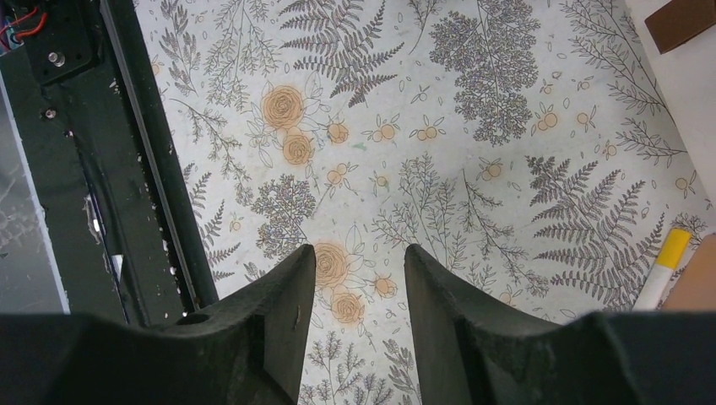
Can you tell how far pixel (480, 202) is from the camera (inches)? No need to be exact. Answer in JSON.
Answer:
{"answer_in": 12}
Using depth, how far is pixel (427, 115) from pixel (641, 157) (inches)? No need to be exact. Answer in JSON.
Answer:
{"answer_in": 7}
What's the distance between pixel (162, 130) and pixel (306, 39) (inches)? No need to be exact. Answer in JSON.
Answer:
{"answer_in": 6}
